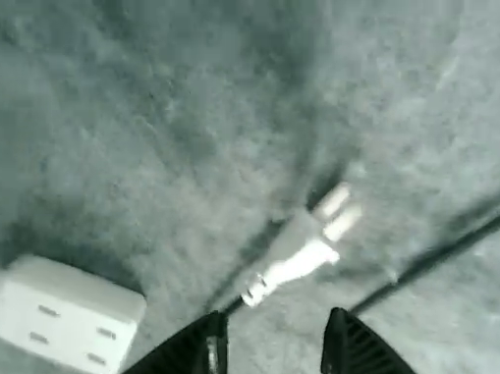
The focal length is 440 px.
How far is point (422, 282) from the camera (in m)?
0.170
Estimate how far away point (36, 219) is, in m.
0.162
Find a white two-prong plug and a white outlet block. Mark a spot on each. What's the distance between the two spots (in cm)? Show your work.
White two-prong plug: pixel (302, 253), depth ≈ 16.5 cm
White outlet block: pixel (62, 316), depth ≈ 15.7 cm
Difference across the image ≈ 8.8 cm
Depth difference = 16.5 - 15.7 = 0.8 cm
Total distance = √(difference across the image² + depth difference²) = √(8.8² + 0.8²) = 8.8 cm
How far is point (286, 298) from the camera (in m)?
0.173
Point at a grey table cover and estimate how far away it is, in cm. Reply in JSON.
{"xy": [137, 118], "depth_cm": 14.6}
